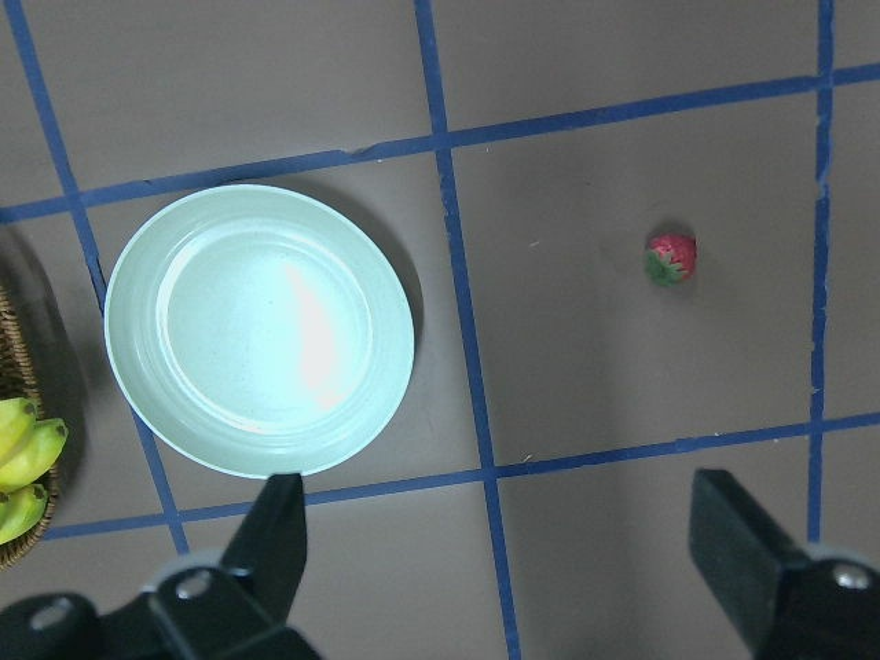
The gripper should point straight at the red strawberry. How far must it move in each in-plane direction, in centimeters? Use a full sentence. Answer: To point right at the red strawberry, I need to shift 11.9 centimetres right and 3.3 centimetres up.
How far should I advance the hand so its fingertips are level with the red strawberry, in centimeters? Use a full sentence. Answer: Along the tool axis, the red strawberry sits beyond the tool tip by 25.4 centimetres.
